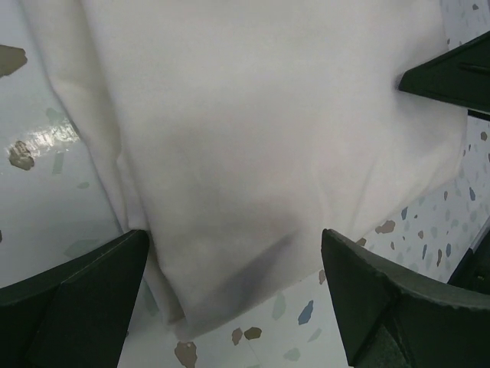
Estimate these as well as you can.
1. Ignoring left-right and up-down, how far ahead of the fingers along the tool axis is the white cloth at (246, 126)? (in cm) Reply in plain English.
Approx. 4.8 cm.
